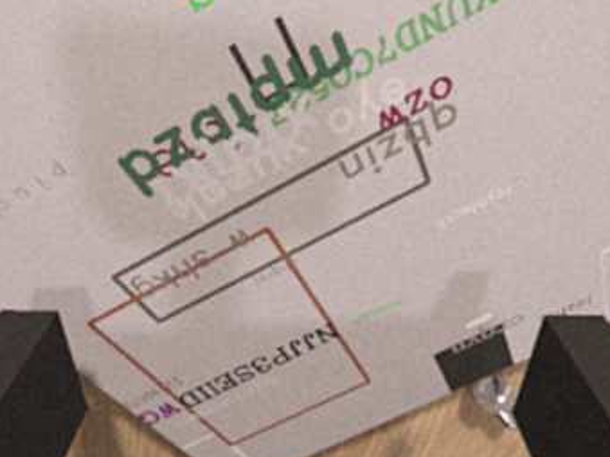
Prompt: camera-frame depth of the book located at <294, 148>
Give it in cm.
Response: Approx. 9.7 cm

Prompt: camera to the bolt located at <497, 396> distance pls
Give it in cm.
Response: Approx. 16.5 cm

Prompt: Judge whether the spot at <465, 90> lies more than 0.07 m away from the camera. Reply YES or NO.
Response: YES

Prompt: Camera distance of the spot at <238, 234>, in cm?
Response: Approx. 10.5 cm

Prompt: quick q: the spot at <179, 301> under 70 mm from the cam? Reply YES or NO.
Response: NO

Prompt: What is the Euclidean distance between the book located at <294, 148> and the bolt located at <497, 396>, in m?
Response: Approx. 0.115 m

